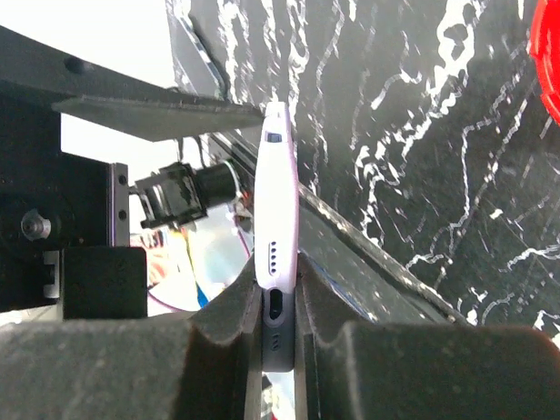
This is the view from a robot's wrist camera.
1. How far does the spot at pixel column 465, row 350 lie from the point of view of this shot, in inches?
1.3 inches
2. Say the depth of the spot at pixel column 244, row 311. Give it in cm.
8.6 centimeters
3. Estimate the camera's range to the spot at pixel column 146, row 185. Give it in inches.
18.0 inches
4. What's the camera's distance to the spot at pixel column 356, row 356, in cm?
3.7 centimeters
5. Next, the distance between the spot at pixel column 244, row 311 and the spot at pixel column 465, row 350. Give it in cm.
6.1 centimeters
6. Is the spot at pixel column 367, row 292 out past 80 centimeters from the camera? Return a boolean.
false
